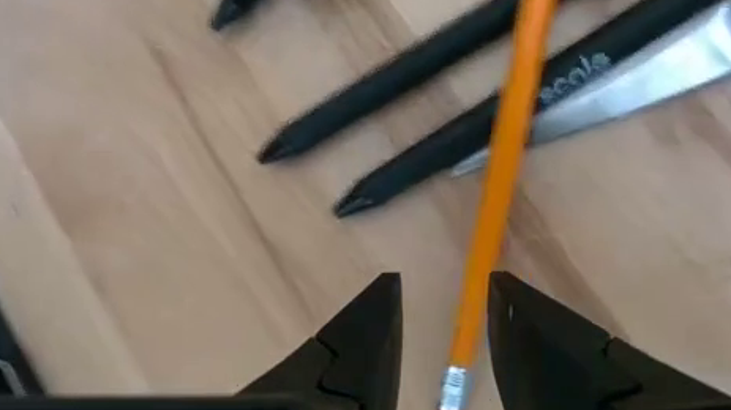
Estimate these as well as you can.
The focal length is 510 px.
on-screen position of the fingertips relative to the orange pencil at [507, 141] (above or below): below
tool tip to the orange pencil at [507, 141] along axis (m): 0.023
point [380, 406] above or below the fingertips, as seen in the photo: below
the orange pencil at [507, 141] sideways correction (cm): 1.7 right
